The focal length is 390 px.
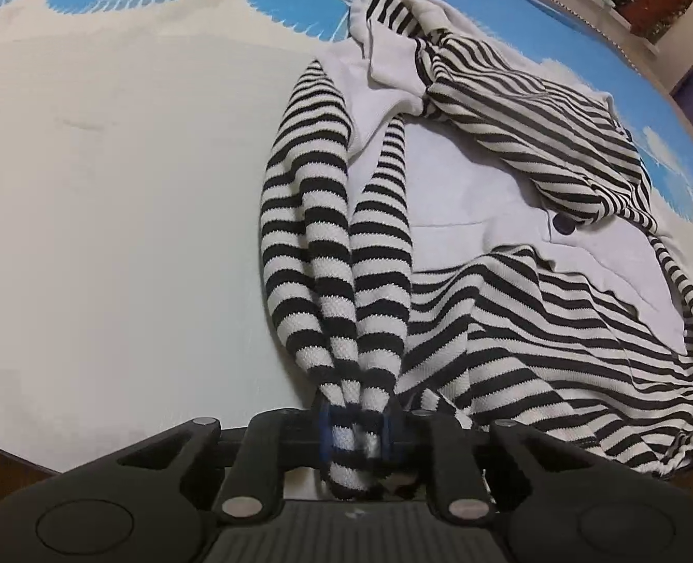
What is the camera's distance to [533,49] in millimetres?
547

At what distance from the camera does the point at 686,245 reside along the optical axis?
0.420 meters

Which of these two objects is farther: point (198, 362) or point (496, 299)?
point (496, 299)

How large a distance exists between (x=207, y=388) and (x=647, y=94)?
1370mm

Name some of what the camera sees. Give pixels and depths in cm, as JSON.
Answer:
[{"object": "dark round button", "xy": [562, 224], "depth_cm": 28.2}]

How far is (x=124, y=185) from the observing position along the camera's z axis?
0.658 ft

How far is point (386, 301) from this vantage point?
175mm

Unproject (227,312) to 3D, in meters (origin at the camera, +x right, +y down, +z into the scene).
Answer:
(-0.059, 0.015, 0.187)

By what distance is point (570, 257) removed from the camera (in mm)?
266

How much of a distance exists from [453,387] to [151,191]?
0.197 m

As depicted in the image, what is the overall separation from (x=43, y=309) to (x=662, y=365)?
0.456 metres

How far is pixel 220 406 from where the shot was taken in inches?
6.52

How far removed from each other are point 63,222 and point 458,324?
8.95 inches

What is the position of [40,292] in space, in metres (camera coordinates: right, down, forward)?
(-0.164, 0.004, 0.159)

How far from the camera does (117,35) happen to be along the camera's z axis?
0.859 feet

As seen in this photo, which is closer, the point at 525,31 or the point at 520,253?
the point at 520,253

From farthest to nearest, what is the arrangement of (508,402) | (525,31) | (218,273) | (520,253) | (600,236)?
(525,31)
(600,236)
(520,253)
(218,273)
(508,402)

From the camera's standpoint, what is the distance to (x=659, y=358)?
0.257 m
